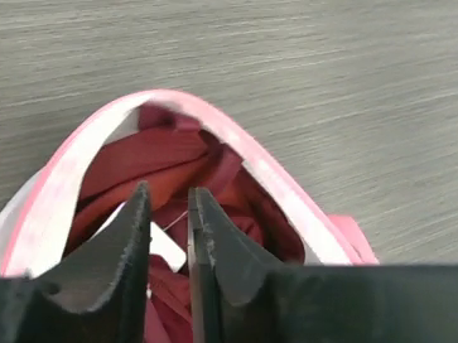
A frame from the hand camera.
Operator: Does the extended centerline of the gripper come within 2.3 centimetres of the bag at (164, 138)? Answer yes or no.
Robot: No
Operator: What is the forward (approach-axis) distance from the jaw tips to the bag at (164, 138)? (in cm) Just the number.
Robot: 6.3
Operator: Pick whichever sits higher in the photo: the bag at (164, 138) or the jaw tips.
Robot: The bag at (164, 138)
